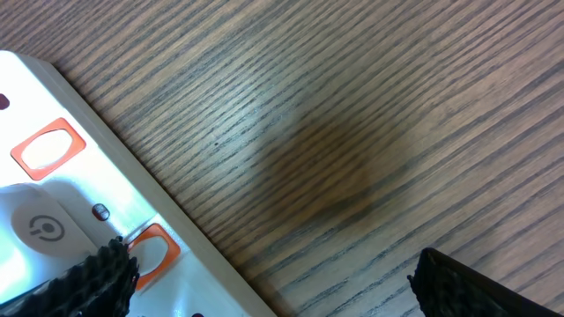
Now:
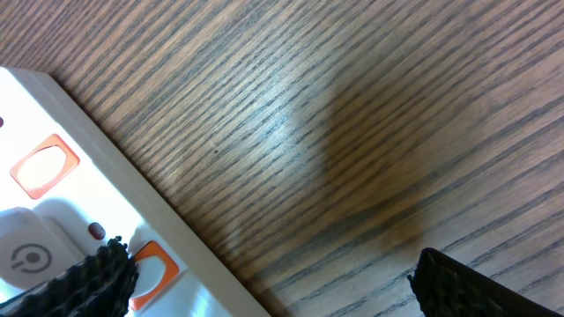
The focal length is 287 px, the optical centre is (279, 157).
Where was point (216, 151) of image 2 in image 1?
[216, 144]
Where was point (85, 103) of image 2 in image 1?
[87, 94]
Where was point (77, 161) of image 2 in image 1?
[84, 145]
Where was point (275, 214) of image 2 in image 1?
[269, 202]
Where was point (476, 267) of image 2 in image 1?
[438, 246]
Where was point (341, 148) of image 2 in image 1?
[329, 143]
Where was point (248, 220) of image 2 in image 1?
[244, 208]
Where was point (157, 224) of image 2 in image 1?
[159, 208]
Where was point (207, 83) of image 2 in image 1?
[211, 81]
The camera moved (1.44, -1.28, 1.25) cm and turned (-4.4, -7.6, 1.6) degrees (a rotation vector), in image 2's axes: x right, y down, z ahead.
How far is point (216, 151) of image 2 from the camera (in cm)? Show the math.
Same point in image 1: (216, 144)
Lens distortion: small
Without the rotation = (216, 144) rotated by (4.4, 7.6, -1.6) degrees = (254, 123)
Parallax in x = 254 - 216 = 38 px
Pixels from centre = 254 - 279 = -25 px
Depth = (focal length × move right - pixels from centre × move ahead) / parallax = (287 × 1.44 - (-25) × 1.25) / 38 = (413.28 - (-31.25)) / 38 = 444.53 / 38 = 11.7 cm
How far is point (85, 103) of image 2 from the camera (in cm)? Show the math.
Same point in image 1: (87, 94)
Lens distortion: small
Without the rotation = (87, 94) rotated by (4.4, 7.6, -1.6) degrees = (133, 81)
Parallax in x = 133 - 85 = 48 px
Pixels from centre = 133 - 279 = -146 px
Depth = (focal length × move right - pixels from centre × move ahead) / parallax = (287 × 1.44 - (-146) × 1.25) / 48 = (413.28 - (-182.5)) / 48 = 595.78 / 48 = 12.4 cm
